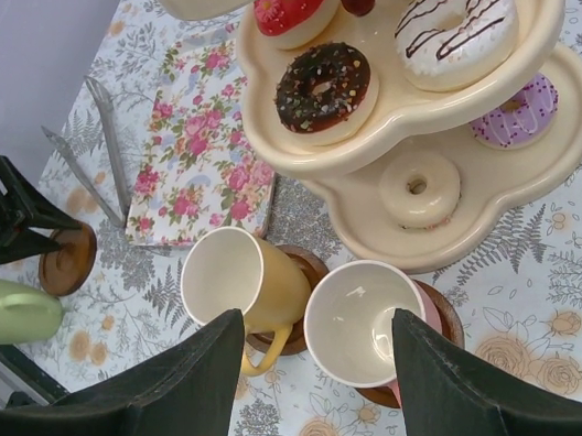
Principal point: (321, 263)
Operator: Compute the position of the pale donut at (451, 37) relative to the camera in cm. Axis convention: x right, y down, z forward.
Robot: [7.0, -12.1, 23.0]
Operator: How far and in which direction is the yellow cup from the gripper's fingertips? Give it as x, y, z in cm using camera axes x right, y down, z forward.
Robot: [-7.5, -1.3, 23.1]
